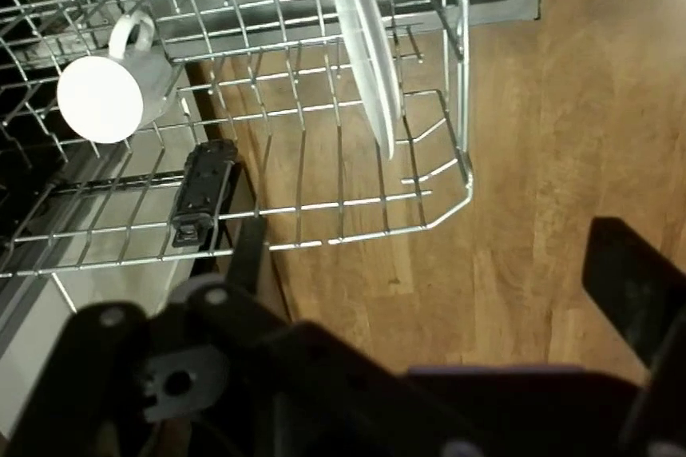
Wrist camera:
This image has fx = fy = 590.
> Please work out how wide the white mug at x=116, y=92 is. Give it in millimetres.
74
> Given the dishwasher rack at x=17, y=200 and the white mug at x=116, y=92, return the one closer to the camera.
white mug
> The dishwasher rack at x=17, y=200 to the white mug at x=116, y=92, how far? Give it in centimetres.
22
